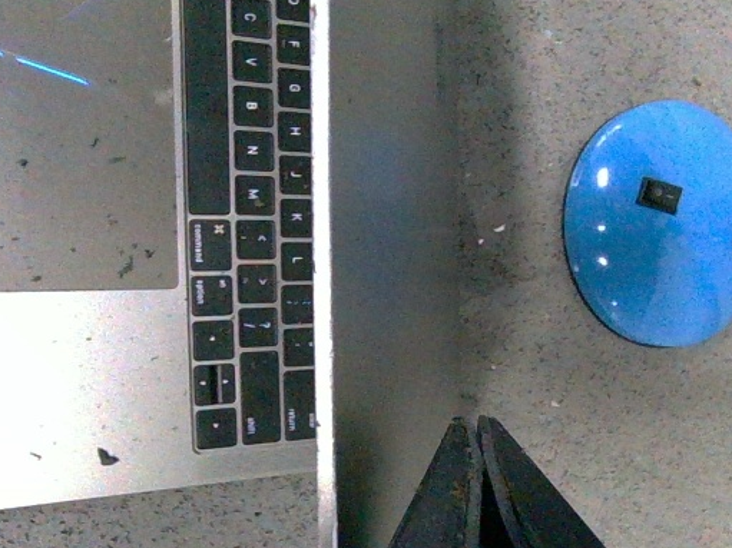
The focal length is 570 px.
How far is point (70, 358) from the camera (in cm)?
22.8
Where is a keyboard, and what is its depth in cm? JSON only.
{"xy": [245, 6], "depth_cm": 24.4}
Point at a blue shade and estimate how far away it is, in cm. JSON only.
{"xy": [665, 278], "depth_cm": 30.9}
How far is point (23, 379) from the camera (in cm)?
22.3
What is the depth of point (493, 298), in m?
0.296
